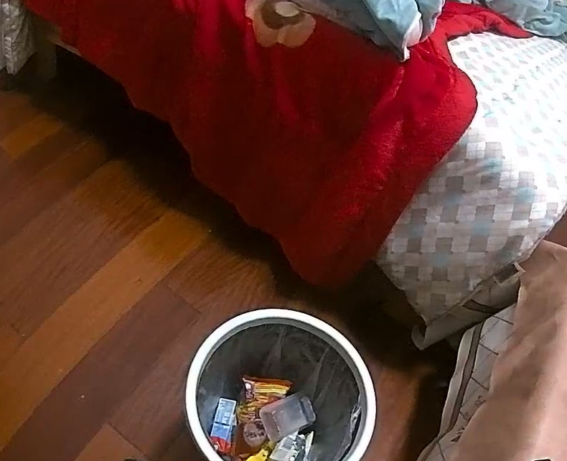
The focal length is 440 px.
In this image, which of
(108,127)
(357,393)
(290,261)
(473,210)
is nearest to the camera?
(357,393)

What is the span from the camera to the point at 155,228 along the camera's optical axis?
98.4cm

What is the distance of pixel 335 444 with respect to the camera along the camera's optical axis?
1.806 feet

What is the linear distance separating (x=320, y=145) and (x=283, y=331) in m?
0.320

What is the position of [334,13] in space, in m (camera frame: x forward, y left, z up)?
(0.687, -0.073, 0.376)

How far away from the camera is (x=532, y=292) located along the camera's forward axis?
2.096 feet

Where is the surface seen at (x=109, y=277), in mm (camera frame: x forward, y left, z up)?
(884, 370, -84)

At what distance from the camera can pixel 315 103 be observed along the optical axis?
2.335ft

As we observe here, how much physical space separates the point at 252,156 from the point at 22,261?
1.822 feet

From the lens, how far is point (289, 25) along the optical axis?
709 mm

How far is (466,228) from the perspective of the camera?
655 mm

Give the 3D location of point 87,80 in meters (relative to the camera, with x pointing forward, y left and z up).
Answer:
(1.302, 0.645, 0.521)

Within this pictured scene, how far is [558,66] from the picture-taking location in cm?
110.3

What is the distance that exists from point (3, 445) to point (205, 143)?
0.700m

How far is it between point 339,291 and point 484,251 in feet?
1.301

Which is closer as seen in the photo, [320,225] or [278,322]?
[278,322]

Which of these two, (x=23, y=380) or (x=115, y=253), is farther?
(x=115, y=253)

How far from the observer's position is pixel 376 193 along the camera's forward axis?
712mm

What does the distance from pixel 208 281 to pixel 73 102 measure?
783 mm

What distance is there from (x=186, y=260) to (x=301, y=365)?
0.410 meters

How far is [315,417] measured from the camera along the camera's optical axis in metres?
0.650

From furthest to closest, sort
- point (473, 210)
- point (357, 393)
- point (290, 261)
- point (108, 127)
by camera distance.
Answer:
point (108, 127), point (290, 261), point (473, 210), point (357, 393)

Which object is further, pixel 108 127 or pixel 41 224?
pixel 108 127
